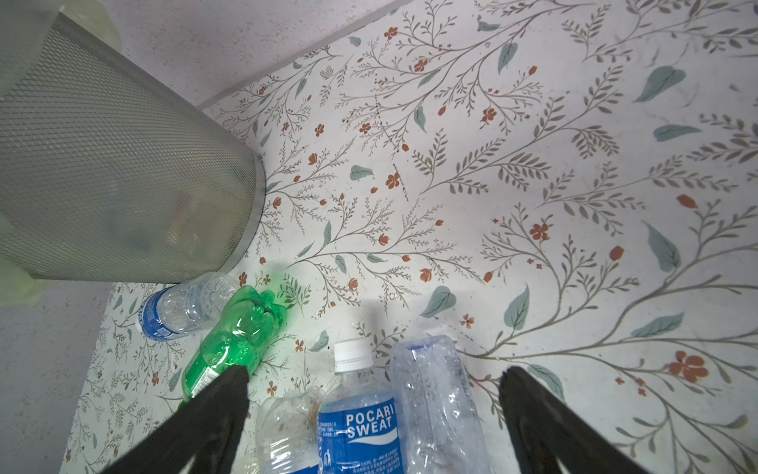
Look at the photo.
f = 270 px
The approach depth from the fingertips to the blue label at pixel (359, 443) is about 0.037 m.
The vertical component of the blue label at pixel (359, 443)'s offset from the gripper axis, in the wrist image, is 0.108 m down.
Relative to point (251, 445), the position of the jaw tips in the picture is higher.
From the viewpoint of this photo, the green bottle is 0.276 m away.
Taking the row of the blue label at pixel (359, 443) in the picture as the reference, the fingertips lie above it.
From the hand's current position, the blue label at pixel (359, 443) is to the left.
